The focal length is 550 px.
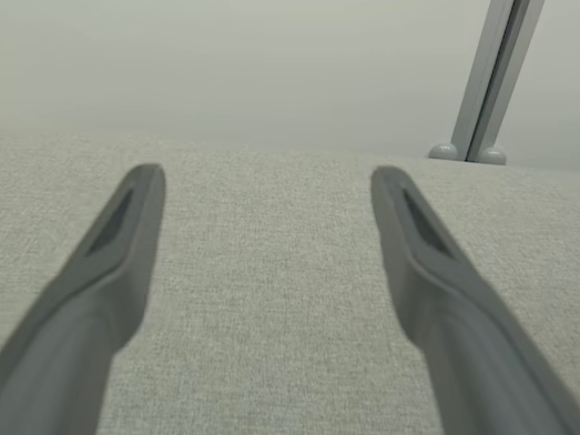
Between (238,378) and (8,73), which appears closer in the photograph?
(238,378)

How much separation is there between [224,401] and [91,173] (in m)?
0.22

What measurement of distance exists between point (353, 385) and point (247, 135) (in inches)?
21.65

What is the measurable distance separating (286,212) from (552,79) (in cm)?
52.7

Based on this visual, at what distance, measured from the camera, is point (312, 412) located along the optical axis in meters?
0.25

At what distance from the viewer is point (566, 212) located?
40.8 cm

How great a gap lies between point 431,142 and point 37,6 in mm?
564

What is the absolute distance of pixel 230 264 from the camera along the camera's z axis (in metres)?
0.32

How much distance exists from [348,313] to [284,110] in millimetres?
491

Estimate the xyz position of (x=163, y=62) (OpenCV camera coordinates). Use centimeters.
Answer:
(-16.8, -20.8, 70.8)

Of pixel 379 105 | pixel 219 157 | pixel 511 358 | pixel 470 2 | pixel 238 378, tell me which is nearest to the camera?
pixel 511 358

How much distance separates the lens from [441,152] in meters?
0.77

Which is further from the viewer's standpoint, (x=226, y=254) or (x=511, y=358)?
(x=226, y=254)

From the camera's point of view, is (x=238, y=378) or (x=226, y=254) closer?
(x=238, y=378)

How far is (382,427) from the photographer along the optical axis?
0.813ft

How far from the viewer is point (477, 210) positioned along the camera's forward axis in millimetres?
398

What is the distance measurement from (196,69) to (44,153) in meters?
0.33

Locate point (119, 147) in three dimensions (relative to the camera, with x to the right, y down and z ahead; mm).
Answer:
(-140, -59, 445)

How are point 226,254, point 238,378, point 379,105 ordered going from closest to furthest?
1. point 238,378
2. point 226,254
3. point 379,105

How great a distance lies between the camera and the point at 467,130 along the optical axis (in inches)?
29.90

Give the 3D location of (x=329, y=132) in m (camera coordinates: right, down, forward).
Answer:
(0.059, -0.122, 0.763)

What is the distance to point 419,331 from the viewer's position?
0.276ft

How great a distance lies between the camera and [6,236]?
0.33 meters
